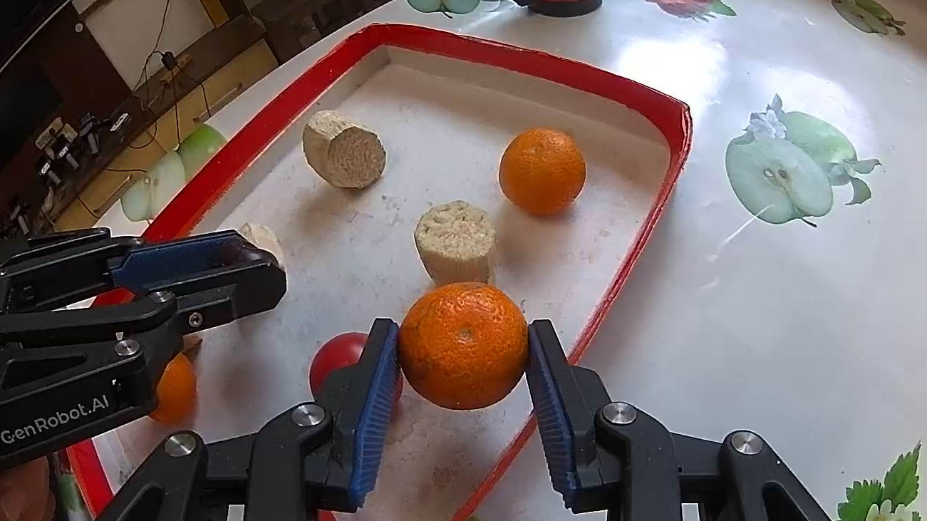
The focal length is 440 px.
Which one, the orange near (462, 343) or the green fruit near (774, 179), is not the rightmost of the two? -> The orange
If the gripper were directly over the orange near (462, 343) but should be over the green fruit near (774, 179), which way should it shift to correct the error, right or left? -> Right
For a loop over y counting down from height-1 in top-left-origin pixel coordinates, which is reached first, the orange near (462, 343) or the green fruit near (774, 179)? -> The orange
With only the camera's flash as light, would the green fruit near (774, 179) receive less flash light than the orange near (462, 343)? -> Yes
